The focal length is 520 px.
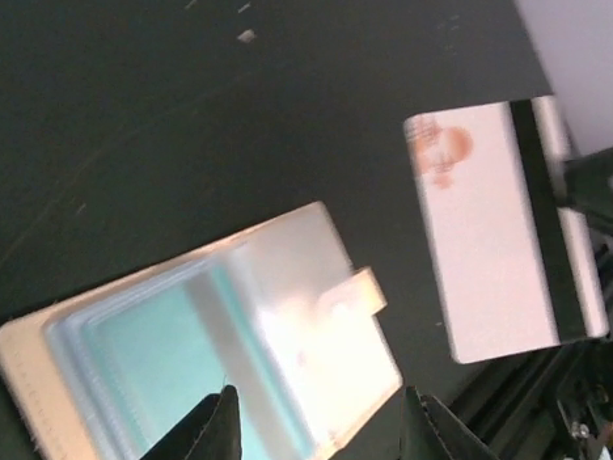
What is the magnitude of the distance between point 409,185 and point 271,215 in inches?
4.88

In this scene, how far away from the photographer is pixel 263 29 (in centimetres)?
27.8

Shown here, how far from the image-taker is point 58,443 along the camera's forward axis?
0.149m

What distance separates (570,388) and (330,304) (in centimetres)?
25.1

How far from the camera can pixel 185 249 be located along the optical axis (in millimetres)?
203

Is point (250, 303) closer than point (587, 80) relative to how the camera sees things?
Yes

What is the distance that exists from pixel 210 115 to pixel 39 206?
88 mm

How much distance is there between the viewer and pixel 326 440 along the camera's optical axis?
0.213 meters

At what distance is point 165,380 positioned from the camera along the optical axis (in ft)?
0.563

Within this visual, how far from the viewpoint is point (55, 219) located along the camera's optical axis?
0.567ft

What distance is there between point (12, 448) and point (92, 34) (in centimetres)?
15.1

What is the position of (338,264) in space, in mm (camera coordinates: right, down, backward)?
(16, 17, -251)

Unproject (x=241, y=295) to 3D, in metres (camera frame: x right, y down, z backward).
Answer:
(-0.025, 0.026, -0.202)

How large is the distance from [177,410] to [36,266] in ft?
0.214

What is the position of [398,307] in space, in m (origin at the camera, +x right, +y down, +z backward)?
(0.051, 0.043, -0.285)

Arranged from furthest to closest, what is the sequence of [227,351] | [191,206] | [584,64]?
1. [584,64]
2. [191,206]
3. [227,351]

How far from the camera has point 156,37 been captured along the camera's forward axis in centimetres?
22.6

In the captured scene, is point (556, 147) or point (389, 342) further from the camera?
point (389, 342)

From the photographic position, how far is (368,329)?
250mm

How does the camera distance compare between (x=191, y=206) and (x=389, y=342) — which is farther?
(x=389, y=342)

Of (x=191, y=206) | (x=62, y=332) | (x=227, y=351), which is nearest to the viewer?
(x=62, y=332)

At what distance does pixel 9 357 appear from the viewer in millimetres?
147

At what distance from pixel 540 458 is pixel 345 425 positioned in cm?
19.5
